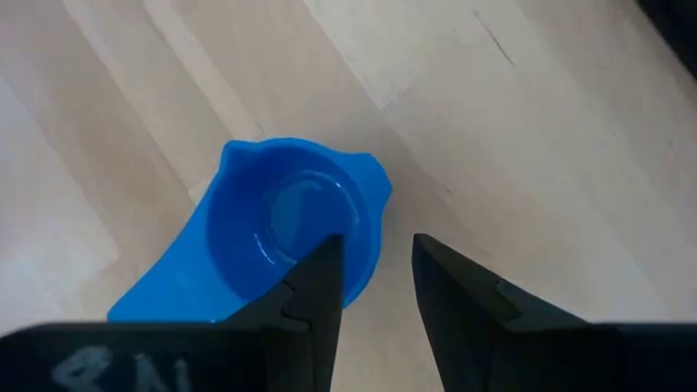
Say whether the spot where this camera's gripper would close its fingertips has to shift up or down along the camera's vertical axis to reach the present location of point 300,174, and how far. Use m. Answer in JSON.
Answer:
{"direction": "up", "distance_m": 0.027}

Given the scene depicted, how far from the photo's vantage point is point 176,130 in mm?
157

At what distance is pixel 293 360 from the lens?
4.8 centimetres

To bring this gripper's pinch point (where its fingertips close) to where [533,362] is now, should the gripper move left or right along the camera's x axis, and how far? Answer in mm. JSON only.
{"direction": "right", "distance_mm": 17}

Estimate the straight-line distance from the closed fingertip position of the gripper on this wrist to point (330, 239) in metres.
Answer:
0.017

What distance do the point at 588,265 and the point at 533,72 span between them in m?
0.077

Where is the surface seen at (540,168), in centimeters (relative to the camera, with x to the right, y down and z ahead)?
(7.4, -1.1, 13.5)

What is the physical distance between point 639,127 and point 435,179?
0.077m

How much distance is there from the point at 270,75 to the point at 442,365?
0.410ft

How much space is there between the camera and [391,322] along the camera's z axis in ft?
0.486

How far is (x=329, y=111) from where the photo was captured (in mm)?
146

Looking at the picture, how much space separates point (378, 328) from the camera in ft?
0.490

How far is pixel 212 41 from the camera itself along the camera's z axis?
15.1cm

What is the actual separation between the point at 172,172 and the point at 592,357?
16.3 cm

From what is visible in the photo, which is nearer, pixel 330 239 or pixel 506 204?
pixel 330 239

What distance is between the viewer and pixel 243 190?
12.2 centimetres

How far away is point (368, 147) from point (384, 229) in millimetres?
34

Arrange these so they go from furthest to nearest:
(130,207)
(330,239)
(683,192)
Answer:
(130,207)
(683,192)
(330,239)

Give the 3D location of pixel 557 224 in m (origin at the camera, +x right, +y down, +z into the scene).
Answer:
(0.081, 0.011, 0.136)

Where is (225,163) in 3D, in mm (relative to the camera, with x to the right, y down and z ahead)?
(-39, -10, 112)

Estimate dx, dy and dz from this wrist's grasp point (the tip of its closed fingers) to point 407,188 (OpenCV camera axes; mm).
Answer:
(14, -22, 34)

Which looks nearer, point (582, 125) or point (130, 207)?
point (582, 125)

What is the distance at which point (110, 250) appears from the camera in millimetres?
167

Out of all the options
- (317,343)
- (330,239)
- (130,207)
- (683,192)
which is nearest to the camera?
(317,343)

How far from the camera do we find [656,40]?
12.6cm

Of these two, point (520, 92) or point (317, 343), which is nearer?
point (317, 343)

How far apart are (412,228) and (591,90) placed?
0.278ft
